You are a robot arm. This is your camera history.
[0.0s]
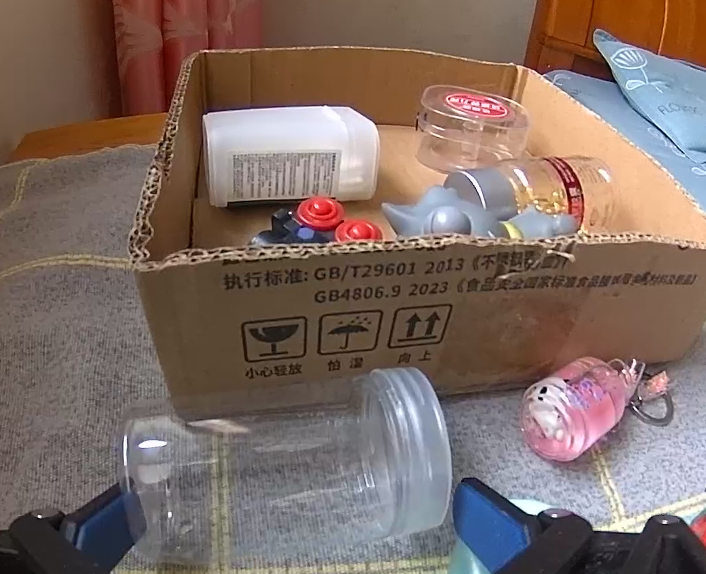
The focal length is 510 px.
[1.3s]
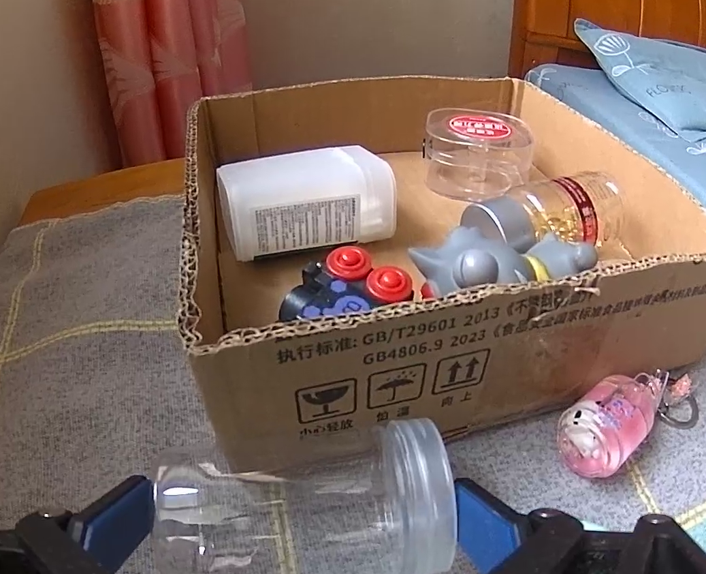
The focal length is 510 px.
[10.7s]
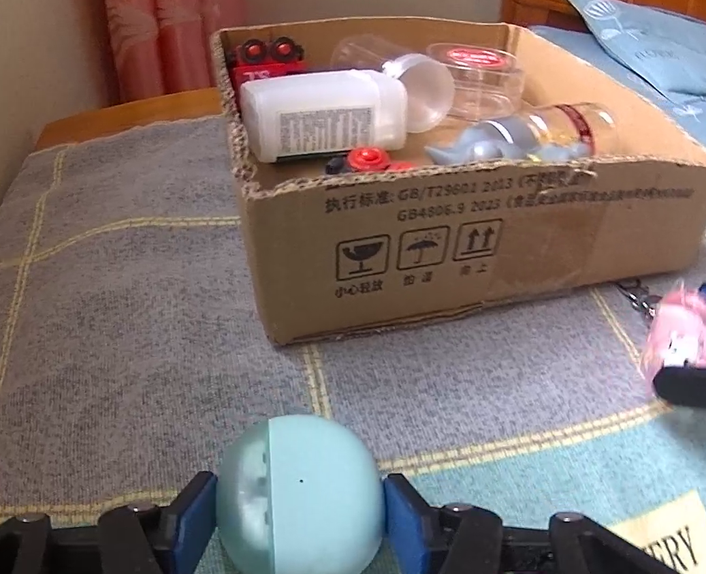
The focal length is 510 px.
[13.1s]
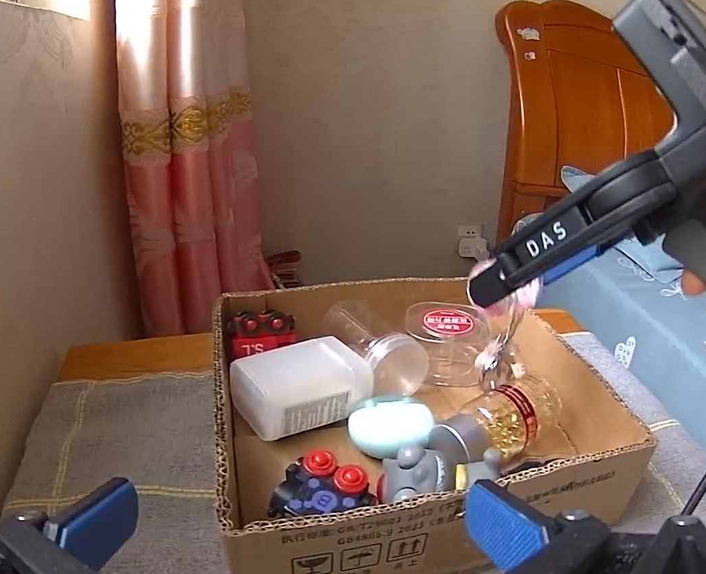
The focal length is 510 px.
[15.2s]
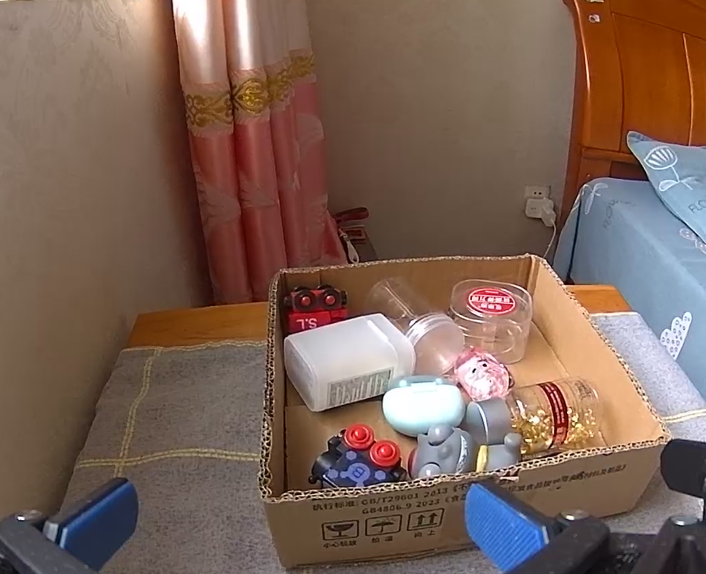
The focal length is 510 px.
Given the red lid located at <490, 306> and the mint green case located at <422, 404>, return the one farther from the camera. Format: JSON {"answer": "red lid"}
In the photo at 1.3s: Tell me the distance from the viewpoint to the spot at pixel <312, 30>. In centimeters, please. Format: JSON {"answer_cm": 120.1}
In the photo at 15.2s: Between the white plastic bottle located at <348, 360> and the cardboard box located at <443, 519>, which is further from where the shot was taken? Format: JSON {"answer": "white plastic bottle"}
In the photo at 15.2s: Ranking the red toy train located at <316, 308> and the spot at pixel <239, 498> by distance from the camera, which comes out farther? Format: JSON {"answer": "red toy train located at <316, 308>"}
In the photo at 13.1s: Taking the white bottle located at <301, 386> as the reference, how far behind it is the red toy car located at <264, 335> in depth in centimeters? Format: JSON {"answer_cm": 7.6}
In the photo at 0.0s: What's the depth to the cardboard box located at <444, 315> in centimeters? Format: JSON {"answer_cm": 16.8}
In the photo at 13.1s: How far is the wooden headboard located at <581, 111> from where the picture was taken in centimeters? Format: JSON {"answer_cm": 127.9}
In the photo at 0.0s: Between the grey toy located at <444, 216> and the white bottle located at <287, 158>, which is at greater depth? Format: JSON {"answer": "white bottle"}
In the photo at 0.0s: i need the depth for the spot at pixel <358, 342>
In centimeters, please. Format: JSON {"answer_cm": 16.8}
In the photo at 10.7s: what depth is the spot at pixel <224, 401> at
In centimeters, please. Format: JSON {"answer_cm": 19.0}
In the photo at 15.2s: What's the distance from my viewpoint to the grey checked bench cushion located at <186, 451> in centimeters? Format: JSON {"answer_cm": 35.5}
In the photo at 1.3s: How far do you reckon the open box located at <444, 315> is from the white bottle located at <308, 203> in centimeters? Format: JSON {"answer_cm": 11.2}
